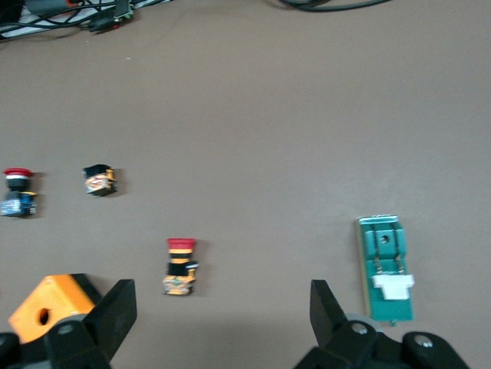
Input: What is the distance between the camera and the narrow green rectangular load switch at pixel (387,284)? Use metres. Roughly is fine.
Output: 0.31 metres or so.
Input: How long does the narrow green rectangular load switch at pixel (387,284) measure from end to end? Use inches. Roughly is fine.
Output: Approximately 5 inches.
